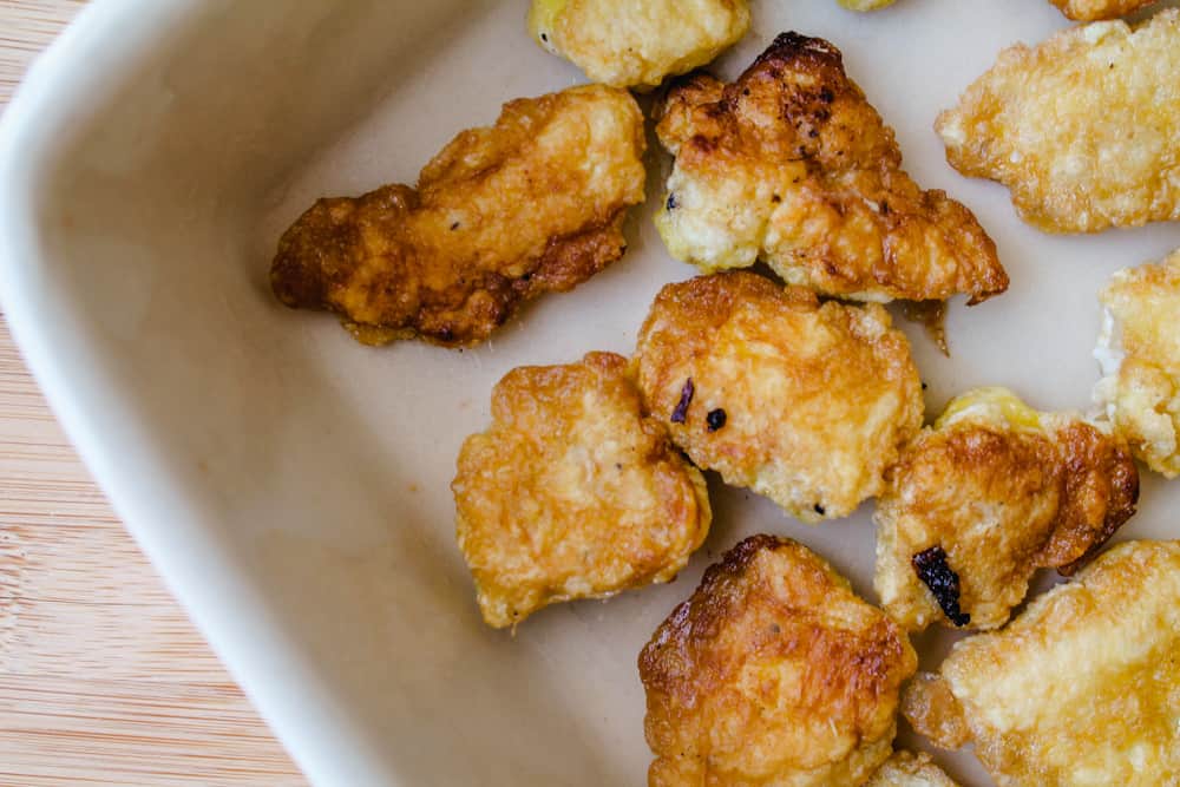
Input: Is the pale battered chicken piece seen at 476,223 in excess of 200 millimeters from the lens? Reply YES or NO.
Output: YES
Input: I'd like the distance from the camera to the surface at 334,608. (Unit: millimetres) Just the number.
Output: 266
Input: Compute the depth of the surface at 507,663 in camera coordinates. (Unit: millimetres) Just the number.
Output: 289
